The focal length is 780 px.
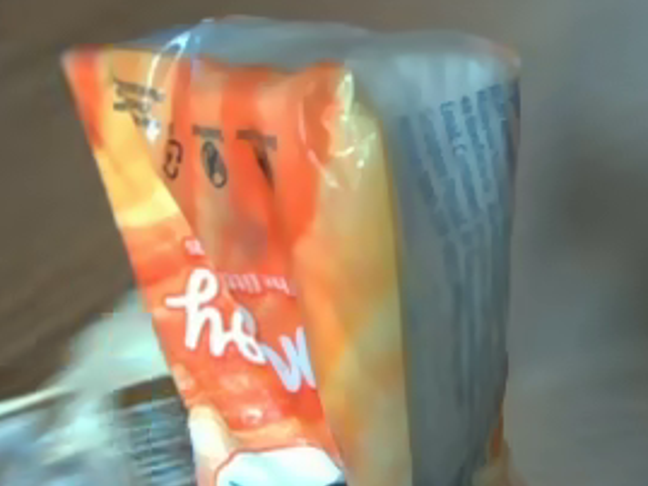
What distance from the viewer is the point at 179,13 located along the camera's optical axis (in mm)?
363

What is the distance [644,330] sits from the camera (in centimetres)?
28.6

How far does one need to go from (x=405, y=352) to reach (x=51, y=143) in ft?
1.183

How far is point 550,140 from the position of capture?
297 millimetres

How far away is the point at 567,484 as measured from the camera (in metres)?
0.303

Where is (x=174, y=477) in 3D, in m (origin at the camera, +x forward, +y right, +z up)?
(0.377, -0.069, -0.110)

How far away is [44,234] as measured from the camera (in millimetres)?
405

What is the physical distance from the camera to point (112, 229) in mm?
388

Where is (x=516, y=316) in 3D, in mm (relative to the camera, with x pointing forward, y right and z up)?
(307, 78, -29)

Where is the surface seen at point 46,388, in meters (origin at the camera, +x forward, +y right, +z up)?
(0.411, -0.137, -0.073)

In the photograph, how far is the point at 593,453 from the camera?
0.297 meters

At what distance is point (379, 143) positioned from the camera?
0.215ft

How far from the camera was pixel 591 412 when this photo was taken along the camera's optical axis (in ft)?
0.974

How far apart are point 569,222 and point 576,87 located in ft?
0.171
